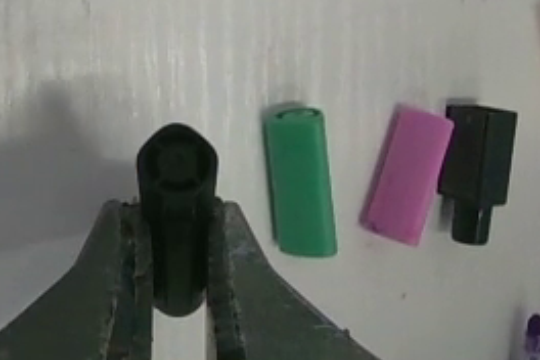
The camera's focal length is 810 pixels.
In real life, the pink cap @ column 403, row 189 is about 2.9 cm long.
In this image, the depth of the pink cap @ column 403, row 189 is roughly 18.0 cm.
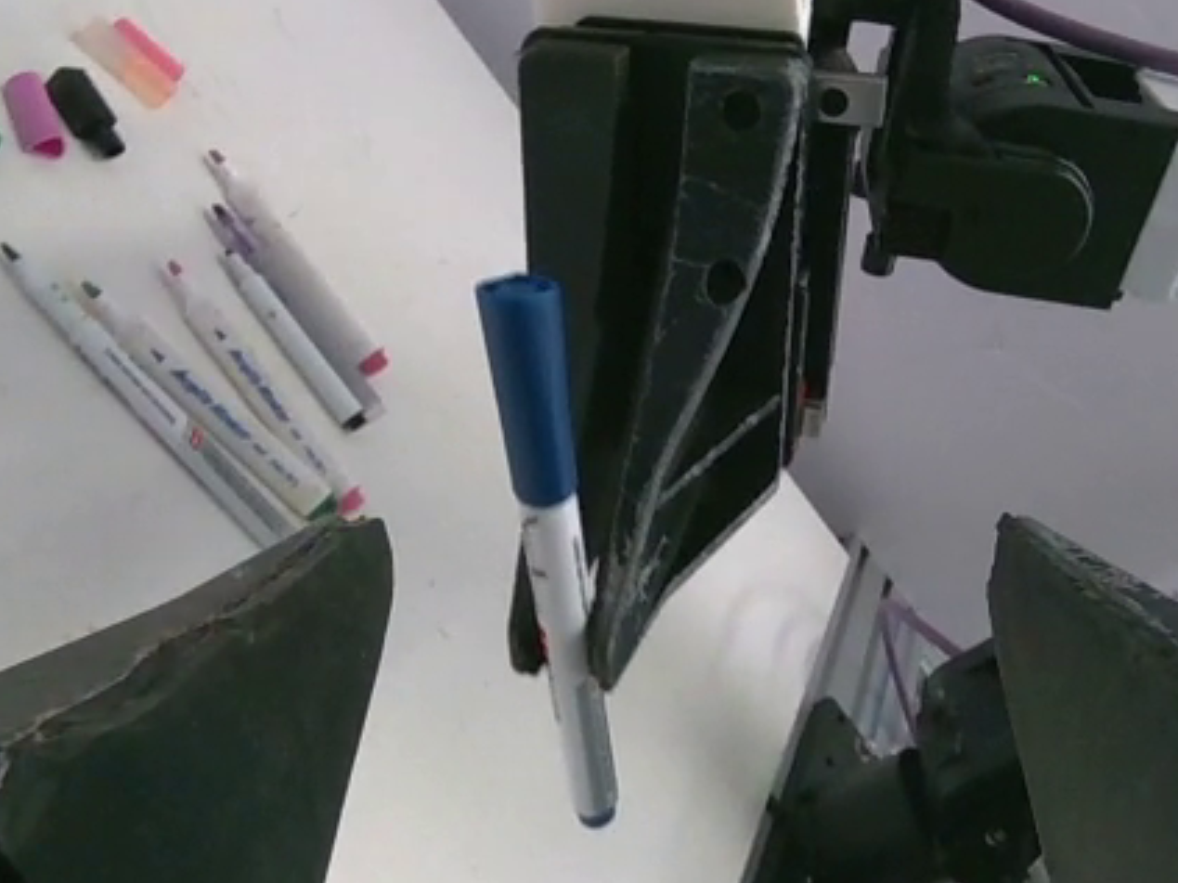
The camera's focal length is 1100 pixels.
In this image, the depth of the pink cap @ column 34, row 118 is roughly 37.4 cm.
